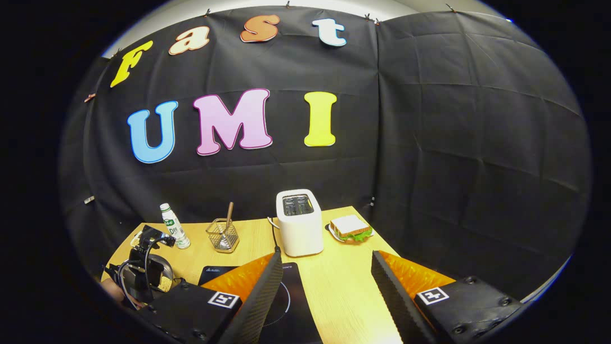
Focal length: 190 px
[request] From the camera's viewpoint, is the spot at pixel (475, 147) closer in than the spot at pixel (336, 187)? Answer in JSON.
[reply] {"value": true}
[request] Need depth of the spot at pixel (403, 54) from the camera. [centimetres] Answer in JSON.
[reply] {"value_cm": 74.0}
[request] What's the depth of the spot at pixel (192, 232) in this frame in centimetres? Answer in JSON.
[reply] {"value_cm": 64.5}
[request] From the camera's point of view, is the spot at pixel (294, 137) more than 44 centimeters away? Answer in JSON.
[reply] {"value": true}
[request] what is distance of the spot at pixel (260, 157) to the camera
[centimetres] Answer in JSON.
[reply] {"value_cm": 88.5}
